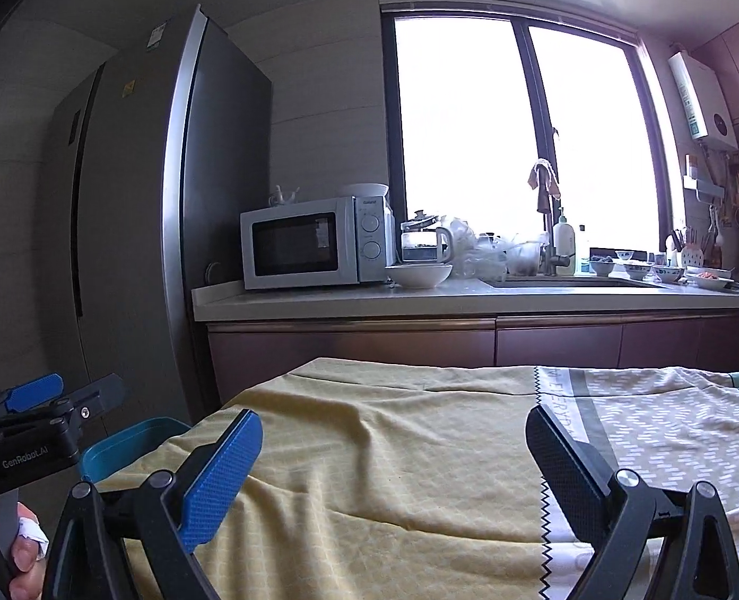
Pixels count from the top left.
Depth comparison of pixel [450, 282] and pixel [461, 76]: the farther is pixel [461, 76].
Pixel [295, 407] is at a depth of 35.9 centimetres.
Pixel [309, 413] appears at a camera distance of 34.9 centimetres.
Seen from the camera, pixel [407, 420] lies at a depth of 32.5 centimetres.
Looking at pixel [199, 461] and pixel [390, 102], what sits nearer the lens is pixel [199, 461].
